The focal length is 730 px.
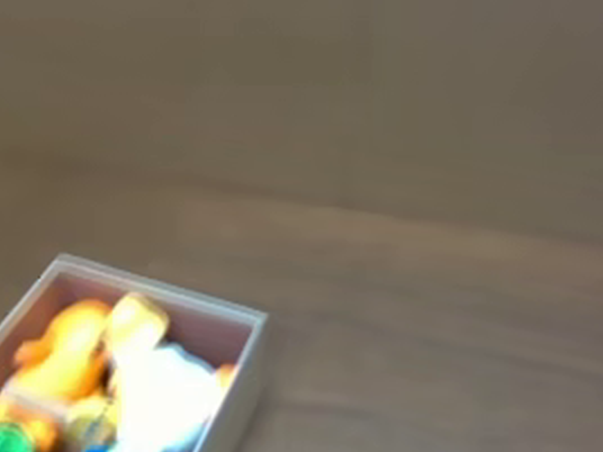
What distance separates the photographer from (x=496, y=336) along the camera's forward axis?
2.222ft

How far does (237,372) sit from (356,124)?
1.022ft

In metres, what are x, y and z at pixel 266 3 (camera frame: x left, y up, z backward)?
(0.034, 0.202, -0.673)

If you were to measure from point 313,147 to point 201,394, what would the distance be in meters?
0.320

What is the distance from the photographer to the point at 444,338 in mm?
672

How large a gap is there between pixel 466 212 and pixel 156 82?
345mm

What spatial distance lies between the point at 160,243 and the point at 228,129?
141 mm

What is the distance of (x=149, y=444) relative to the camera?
516 millimetres

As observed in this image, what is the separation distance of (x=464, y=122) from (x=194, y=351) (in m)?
0.327

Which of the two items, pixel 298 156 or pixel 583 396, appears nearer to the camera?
pixel 583 396

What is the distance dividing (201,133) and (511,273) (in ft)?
1.122

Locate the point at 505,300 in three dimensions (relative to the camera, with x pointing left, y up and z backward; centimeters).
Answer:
(-18.4, -6.9, -71.2)

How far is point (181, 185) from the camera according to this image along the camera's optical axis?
834mm

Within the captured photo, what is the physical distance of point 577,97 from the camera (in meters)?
0.673

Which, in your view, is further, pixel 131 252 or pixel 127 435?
pixel 131 252

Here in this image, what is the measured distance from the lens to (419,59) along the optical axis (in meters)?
0.681

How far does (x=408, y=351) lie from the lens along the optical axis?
2.162 ft

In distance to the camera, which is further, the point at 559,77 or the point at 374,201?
the point at 374,201

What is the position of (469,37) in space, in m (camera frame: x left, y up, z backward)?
(-0.139, 0.160, -0.658)

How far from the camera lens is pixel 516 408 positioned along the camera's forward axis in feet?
2.030

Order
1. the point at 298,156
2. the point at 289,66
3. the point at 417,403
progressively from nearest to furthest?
1. the point at 417,403
2. the point at 289,66
3. the point at 298,156

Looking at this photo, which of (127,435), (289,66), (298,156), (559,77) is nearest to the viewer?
(127,435)

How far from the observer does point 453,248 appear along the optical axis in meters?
0.764
